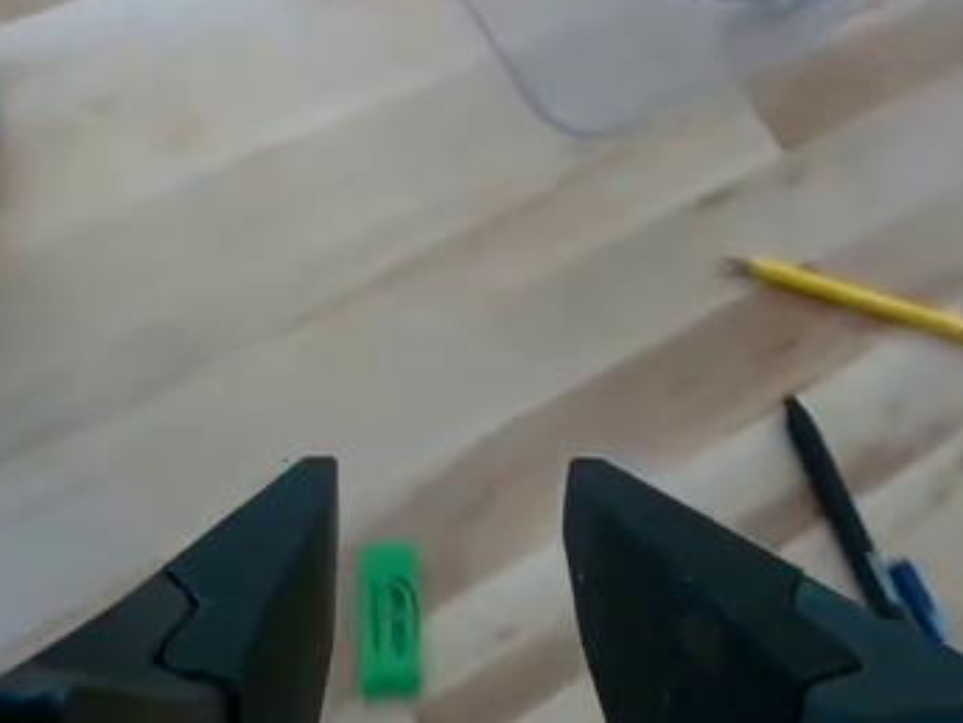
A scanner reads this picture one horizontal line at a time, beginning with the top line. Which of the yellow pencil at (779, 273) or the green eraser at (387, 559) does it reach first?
the yellow pencil
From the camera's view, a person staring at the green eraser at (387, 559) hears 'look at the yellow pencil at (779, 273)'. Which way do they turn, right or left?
right
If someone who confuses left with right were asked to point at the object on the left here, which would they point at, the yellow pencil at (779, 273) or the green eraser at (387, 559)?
the yellow pencil
